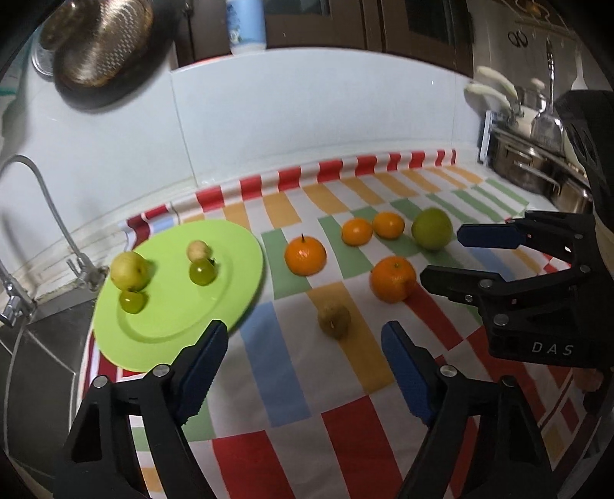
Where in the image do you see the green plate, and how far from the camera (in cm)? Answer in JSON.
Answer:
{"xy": [238, 276], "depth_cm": 22.7}

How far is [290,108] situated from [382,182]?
20.5 cm

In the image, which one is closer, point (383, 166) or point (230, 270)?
point (230, 270)

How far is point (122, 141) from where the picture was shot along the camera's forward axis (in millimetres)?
253

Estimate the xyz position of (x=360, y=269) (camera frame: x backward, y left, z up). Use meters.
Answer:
(-0.238, -0.058, -0.009)

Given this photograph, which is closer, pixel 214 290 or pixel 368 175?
pixel 214 290

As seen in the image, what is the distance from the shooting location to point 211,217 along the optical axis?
352 mm

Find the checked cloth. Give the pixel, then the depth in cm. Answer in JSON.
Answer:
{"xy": [269, 384], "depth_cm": 15.6}

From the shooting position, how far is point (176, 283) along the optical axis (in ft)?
0.789

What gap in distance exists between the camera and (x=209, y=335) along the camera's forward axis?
0.096m

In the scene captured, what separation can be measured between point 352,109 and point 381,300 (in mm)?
342

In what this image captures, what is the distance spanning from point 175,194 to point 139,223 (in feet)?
0.274

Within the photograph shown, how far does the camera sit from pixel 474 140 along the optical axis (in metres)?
0.474

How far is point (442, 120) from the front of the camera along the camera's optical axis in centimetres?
41.2

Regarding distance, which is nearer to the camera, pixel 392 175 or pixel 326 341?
pixel 326 341

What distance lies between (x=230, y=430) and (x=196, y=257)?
18.5 cm

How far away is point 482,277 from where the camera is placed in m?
0.095

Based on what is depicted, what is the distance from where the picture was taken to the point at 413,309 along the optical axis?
0.193 m

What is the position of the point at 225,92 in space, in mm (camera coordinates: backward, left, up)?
(-275, 118, 254)
